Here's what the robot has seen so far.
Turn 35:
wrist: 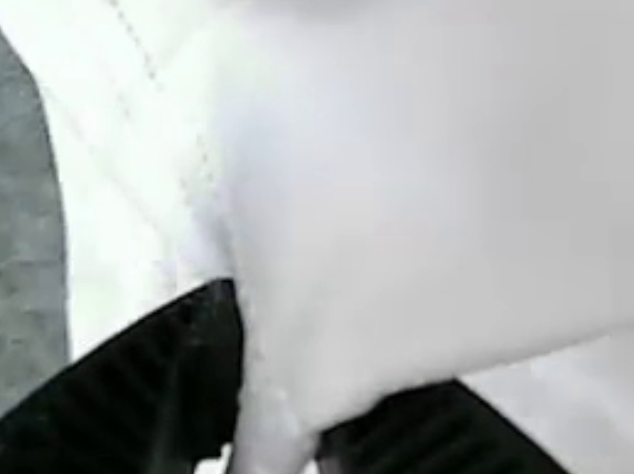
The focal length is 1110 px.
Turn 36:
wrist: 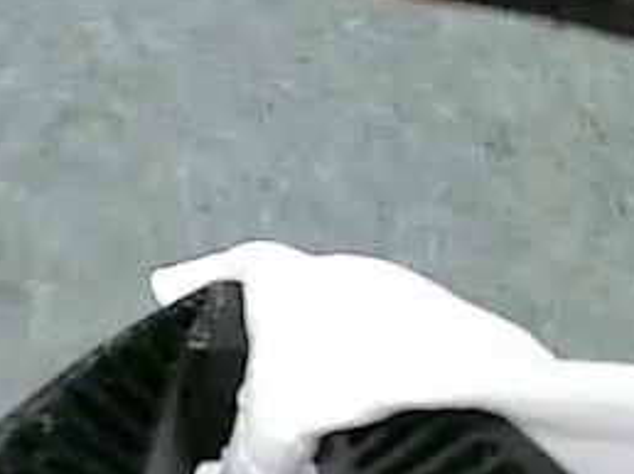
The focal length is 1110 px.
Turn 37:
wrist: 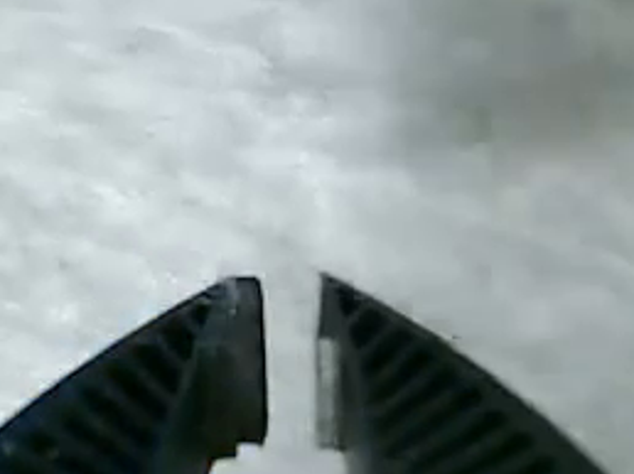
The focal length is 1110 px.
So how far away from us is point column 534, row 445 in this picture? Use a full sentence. From where the picture was taken, point column 534, row 445 is about 10.3 cm away.
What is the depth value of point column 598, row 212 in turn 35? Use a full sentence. As far as I can tell, point column 598, row 212 in turn 35 is 16.0 cm from the camera.
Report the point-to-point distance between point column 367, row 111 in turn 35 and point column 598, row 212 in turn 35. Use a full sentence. The distance of point column 367, row 111 in turn 35 from point column 598, row 212 in turn 35 is about 3.7 cm.
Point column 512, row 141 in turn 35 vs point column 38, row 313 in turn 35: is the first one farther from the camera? no
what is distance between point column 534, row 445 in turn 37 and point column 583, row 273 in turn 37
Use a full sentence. From point column 534, row 445 in turn 37 to point column 583, row 273 in turn 37 it is 6.6 cm.
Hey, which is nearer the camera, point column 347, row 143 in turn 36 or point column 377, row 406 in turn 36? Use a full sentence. When point column 347, row 143 in turn 36 and point column 377, row 406 in turn 36 are compared by distance to the camera, the closer is point column 377, row 406 in turn 36.
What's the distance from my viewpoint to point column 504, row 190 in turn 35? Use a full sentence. The camera depth at point column 504, row 190 in turn 35 is 15.5 cm.
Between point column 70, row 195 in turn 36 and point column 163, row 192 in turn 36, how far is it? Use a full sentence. Taking depth into account, point column 163, row 192 in turn 36 and point column 70, row 195 in turn 36 are 3.2 cm apart.
